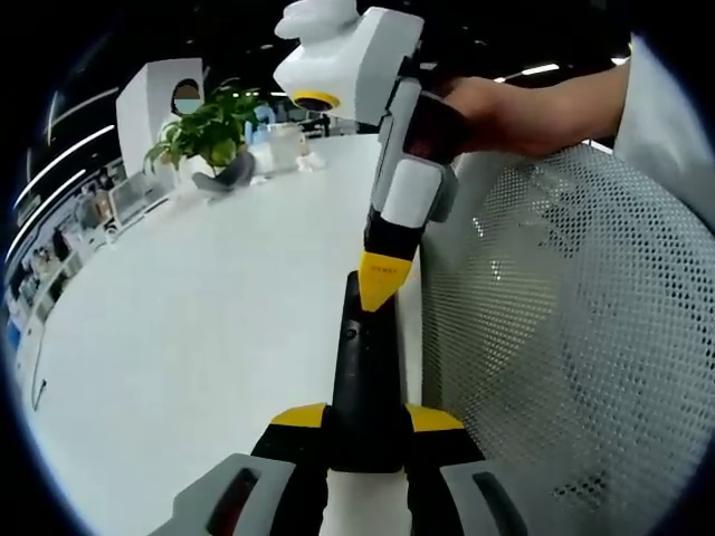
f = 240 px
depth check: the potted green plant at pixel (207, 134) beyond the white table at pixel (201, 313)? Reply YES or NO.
YES
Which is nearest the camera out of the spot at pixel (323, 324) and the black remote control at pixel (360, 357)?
the black remote control at pixel (360, 357)
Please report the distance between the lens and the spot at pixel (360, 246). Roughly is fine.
249 mm
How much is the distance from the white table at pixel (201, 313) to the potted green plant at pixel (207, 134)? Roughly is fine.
520 mm
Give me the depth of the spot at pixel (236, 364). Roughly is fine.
145 mm
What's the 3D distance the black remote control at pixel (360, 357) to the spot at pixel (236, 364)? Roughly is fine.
96 mm
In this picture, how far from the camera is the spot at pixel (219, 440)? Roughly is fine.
101 mm
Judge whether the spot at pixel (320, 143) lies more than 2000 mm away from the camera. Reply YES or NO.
NO
